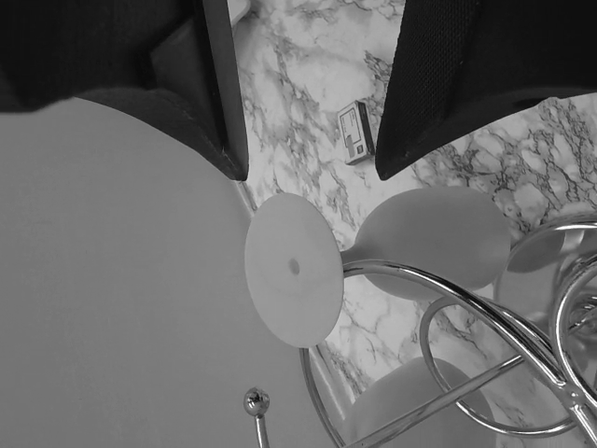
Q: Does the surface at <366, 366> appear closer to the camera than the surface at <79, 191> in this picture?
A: Yes
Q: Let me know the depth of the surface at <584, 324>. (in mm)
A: 254 millimeters
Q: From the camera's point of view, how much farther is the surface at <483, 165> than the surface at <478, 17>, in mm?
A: 270 millimeters
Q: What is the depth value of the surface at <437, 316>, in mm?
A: 383 millimeters
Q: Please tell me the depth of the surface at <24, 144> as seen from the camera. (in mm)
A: 581 millimeters
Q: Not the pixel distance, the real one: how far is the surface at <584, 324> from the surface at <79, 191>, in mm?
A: 639 millimeters
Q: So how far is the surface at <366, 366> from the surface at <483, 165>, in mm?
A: 285 millimeters
